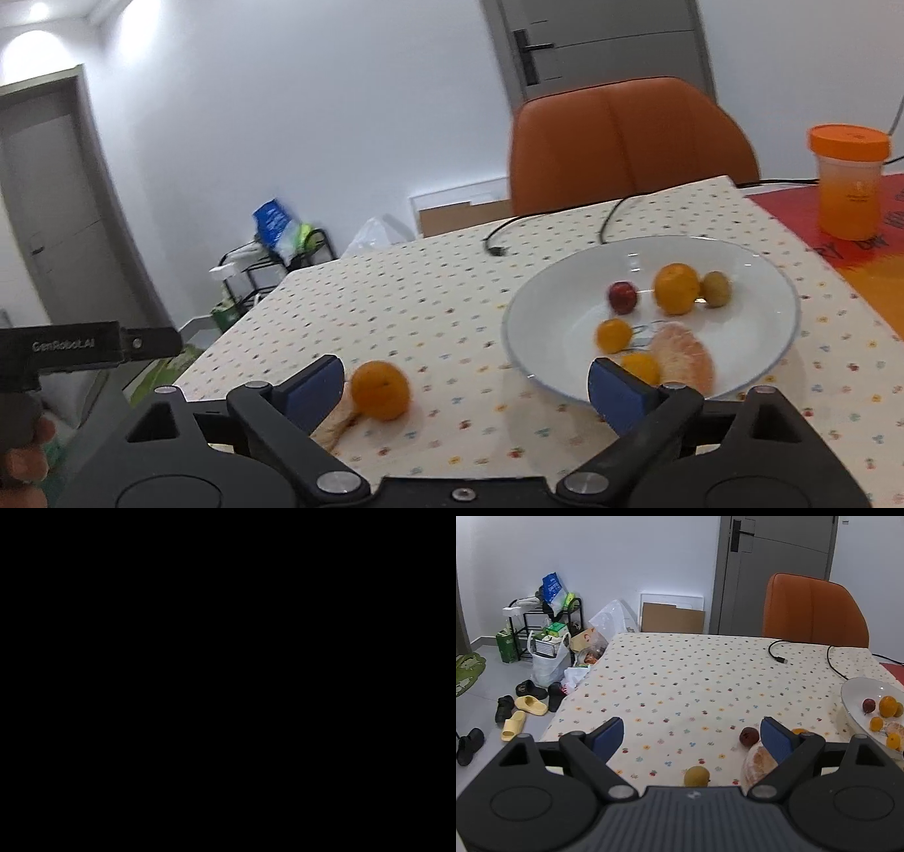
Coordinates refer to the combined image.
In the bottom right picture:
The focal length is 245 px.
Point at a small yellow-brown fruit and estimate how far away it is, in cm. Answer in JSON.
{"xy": [696, 776], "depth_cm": 22.4}
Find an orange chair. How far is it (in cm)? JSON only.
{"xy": [814, 611], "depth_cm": 75.9}
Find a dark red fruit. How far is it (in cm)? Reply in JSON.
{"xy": [749, 735], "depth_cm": 28.3}
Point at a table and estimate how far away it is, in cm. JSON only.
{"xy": [696, 673], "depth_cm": 43.4}
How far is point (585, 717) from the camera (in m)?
0.307
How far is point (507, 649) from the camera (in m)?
1.633
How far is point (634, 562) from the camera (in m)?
1.619
